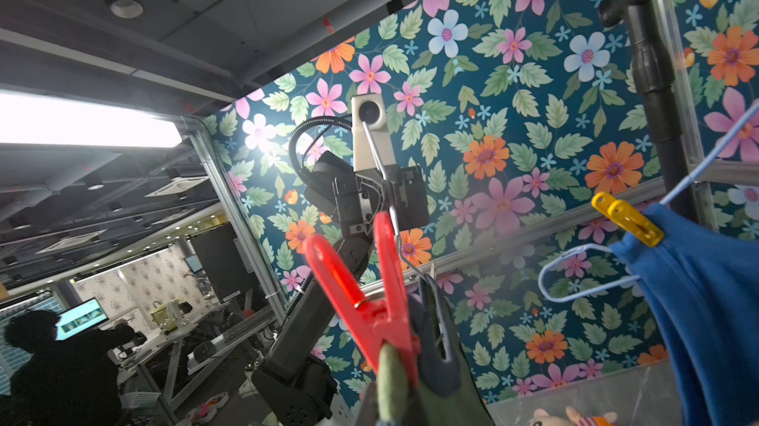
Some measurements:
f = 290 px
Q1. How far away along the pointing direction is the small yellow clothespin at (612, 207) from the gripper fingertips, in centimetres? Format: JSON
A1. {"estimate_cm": 12.8}

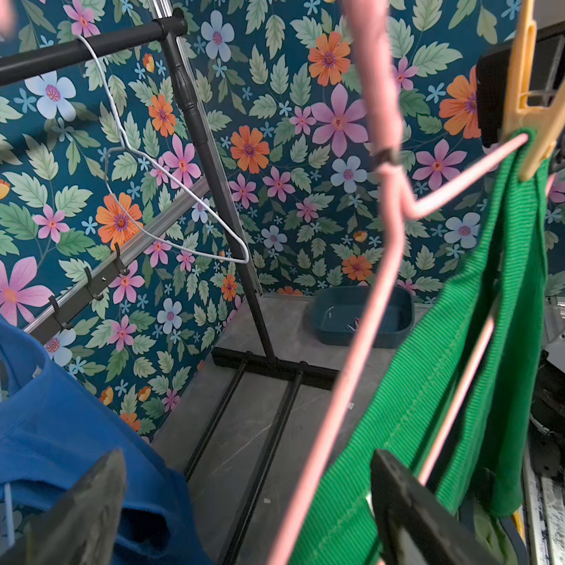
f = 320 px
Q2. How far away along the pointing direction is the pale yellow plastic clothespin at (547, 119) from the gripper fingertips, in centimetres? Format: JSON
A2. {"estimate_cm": 10.3}

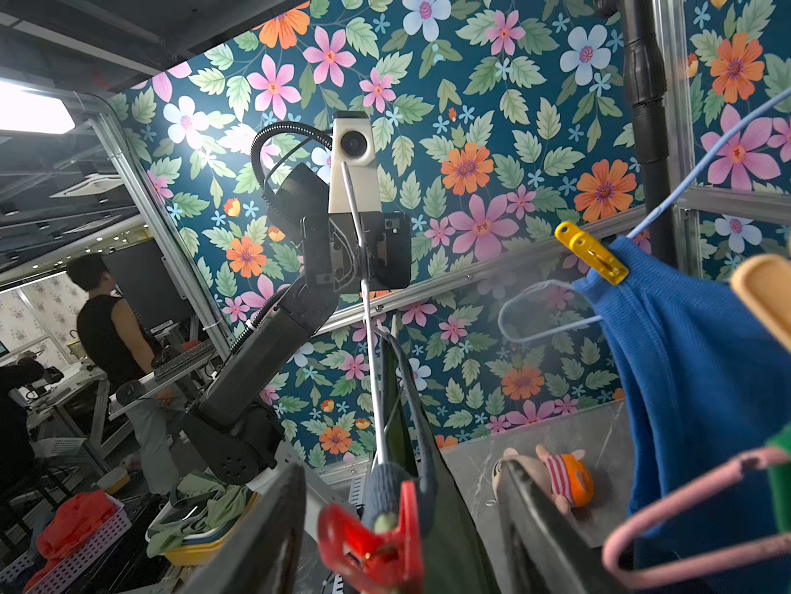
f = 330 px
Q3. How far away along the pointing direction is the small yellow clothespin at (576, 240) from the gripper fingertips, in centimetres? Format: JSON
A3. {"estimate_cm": 13.2}

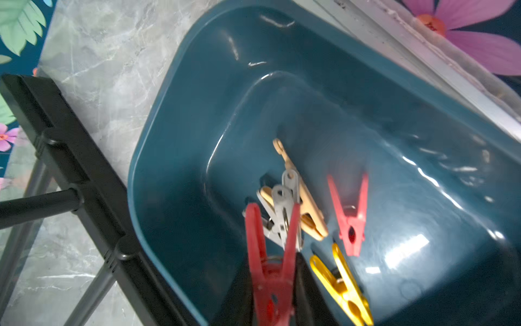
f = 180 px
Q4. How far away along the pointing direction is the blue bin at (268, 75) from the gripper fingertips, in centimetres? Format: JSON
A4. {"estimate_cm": 9.4}

